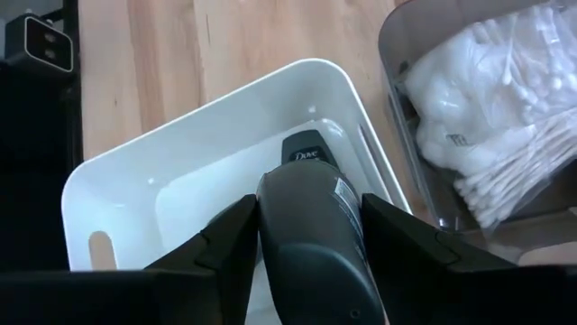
Based on this photo, what's the distance between the dark grey tube seen at (310, 229) and the spot at (251, 161)? (Unit: mm) Roughly is fine. Reply in plain English. -> About 172 mm.
Based on this photo, what's the distance between the spot at (297, 123) and the white bin seen at (180, 135)? (Unit: mm) Roughly is fine. Reply in plain English. -> About 88 mm.
Based on this photo, what's the distance between the spot at (448, 52) and the spot at (251, 271)? (Unit: mm) Roughly is fine. Reply in plain English. -> About 163 mm.
Based on this photo, what's the distance between the spot at (310, 283) and the spot at (270, 99)? (Unit: mm) Roughly is fine. Reply in plain English. -> About 136 mm.
Is the white bin seen at (180, 135) farther from the camera than the dark grey tube seen at (310, 229), or is it the other way around? Reply in plain English. -> The white bin, I'd say.
Depth-wise, how much farther is the spot at (270, 99) than the spot at (310, 283)? (Unit: mm) Roughly is fine. Reply in plain English. -> About 116 mm further away.
Depth of the spot at (251, 161) from the viewer? (Unit: mm) Roughly is fine. Reply in plain English. -> Depth: 243 mm.
what depth is the spot at (251, 271) at
(Unit: mm) Roughly is fine. Reply in plain English. -> It's roughly 91 mm from the lens.
